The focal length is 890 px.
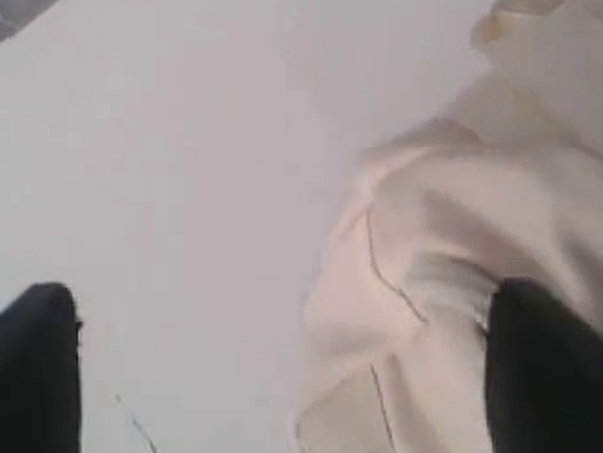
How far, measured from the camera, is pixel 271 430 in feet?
1.27

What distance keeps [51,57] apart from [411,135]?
0.23 m

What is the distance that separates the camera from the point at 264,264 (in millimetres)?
417

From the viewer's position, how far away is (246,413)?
1.292 feet

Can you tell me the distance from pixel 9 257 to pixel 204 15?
16.4cm

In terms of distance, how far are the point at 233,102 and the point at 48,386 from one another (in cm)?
36.0

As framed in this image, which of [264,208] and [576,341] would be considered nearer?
[576,341]

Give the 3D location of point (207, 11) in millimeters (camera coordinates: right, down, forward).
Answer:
(-52, -119, 485)

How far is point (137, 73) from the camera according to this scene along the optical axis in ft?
1.58

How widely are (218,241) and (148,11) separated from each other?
15.4cm

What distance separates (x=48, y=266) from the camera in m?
0.45

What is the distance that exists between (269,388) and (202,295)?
5.5 centimetres

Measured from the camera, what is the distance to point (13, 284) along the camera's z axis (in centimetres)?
44.8

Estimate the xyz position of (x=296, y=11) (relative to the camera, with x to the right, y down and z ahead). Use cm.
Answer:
(-0.2, -11.4, 46.6)

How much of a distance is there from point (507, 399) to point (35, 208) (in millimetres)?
387

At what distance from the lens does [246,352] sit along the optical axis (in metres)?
0.40

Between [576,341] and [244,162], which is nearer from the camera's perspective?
[576,341]

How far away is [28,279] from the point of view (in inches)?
17.59

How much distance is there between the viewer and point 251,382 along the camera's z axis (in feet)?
1.31

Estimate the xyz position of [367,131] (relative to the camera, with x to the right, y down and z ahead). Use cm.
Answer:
(3.2, -4.5, 42.4)

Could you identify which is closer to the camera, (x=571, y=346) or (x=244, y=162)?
(x=571, y=346)
